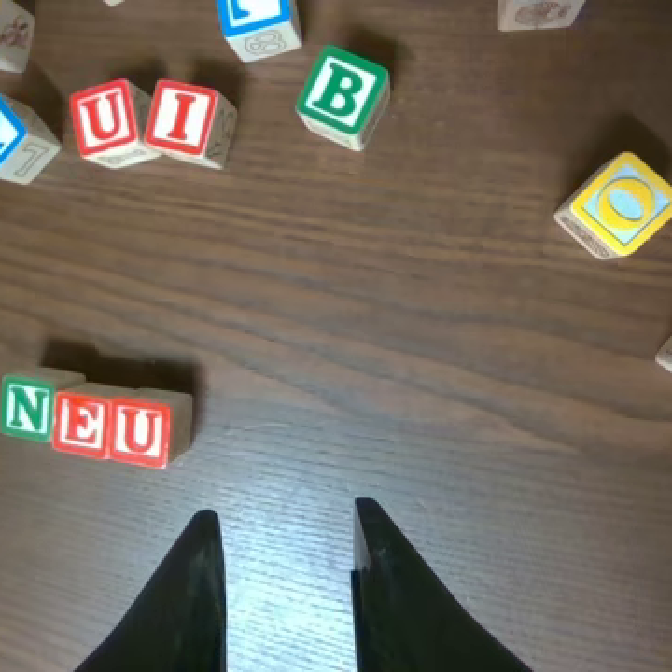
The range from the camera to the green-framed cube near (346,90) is 0.25 m.
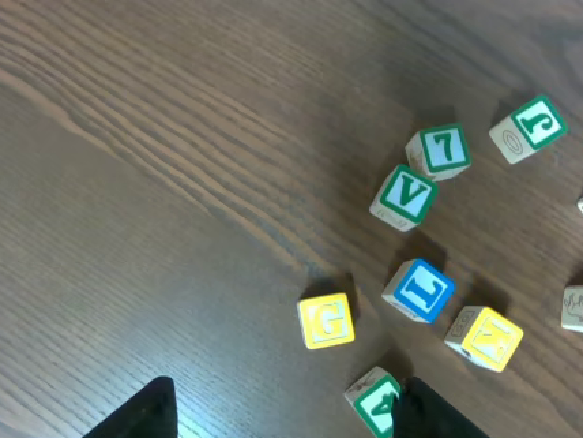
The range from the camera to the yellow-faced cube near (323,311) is 0.27 m.
